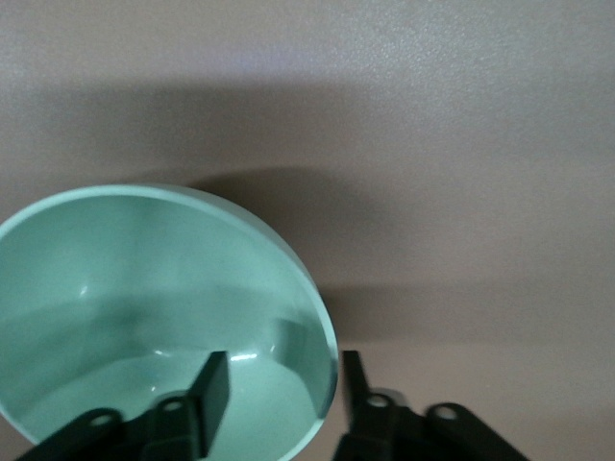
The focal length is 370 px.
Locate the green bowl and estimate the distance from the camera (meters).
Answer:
(126,289), 0.181 meters

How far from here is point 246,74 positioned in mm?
148

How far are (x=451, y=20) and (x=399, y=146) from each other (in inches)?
1.97

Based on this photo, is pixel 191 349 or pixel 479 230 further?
pixel 191 349

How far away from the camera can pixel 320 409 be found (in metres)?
0.147

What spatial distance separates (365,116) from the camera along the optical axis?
0.504ft

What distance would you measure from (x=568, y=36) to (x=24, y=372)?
0.257m

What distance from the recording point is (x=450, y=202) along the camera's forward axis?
0.167 m

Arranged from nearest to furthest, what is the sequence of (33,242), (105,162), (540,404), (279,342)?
(33,242), (105,162), (279,342), (540,404)

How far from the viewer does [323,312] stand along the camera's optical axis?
0.136 metres

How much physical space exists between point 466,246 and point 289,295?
8.6 cm

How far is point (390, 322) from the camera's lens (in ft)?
0.625

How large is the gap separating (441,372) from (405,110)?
14.0 centimetres

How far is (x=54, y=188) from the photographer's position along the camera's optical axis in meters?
0.168

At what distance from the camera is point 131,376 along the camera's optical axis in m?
0.187

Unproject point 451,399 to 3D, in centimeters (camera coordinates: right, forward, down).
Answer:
(8.0, 20.9, 9.5)

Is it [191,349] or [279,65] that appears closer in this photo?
[279,65]

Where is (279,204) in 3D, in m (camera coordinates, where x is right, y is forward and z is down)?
(-0.014, 0.169, -0.013)
